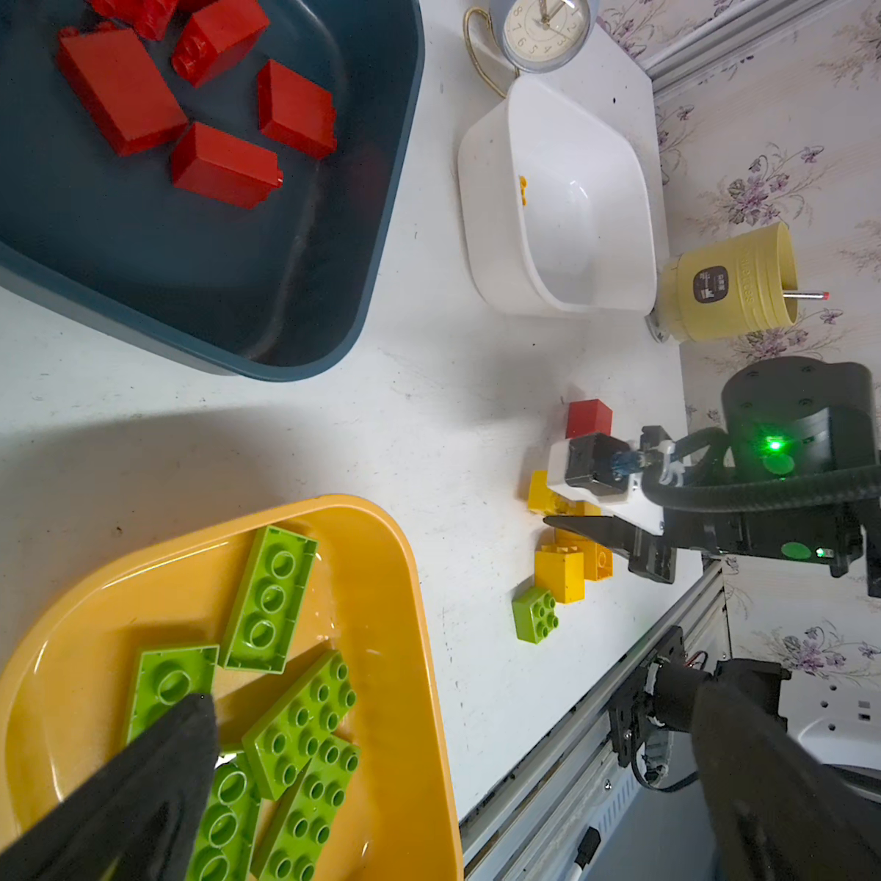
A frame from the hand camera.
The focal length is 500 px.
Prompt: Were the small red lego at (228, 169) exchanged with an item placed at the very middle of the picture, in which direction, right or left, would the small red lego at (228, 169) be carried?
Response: Right.

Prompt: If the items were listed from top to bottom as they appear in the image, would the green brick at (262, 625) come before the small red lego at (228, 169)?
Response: No.

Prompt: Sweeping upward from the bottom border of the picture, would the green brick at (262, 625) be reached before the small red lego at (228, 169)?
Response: Yes.

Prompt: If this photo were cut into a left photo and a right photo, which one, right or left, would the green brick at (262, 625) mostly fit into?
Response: Left.

